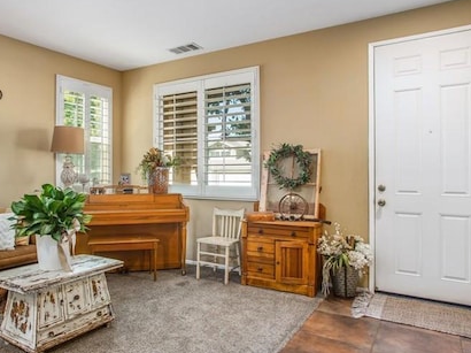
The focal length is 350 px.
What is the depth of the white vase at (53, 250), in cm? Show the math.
Opposite edges: (36, 253), (70, 253)
Real span ≈ 24.4 cm
Span in pixels = 70 − 36 = 34 px
Depth = focal length × real span ÷ span in pixels = 350 × 24.4 ÷ 34 = 251.2 cm
